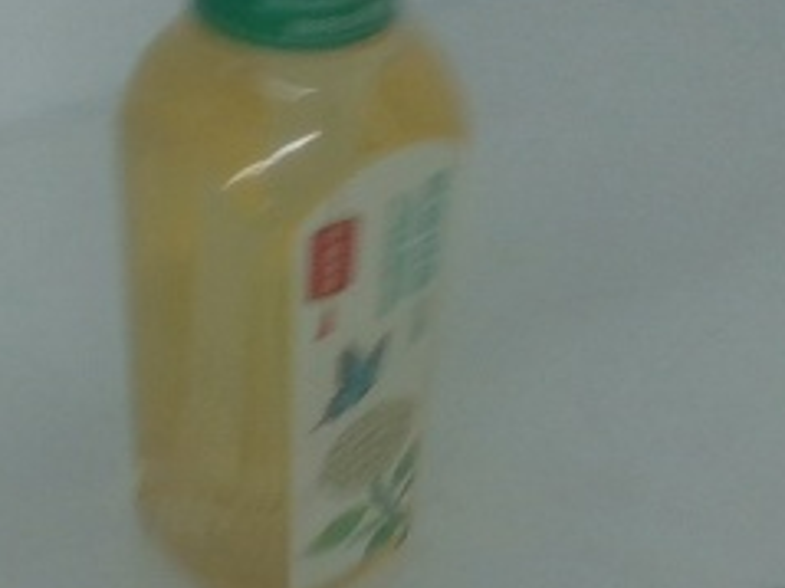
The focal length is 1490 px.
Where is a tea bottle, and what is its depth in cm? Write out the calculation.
Location: (297, 271)
Edge pixels: (123, 180), (458, 180)
Size in pixels = 458 - 123 = 335 px
Actual size ~ 6.7 cm
Depth = focal length * actual size / size in pixels = 1490 * 6.7 / 335 = 29.8 cm
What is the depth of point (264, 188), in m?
0.278
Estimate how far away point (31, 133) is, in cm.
52.6
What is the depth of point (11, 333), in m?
0.448
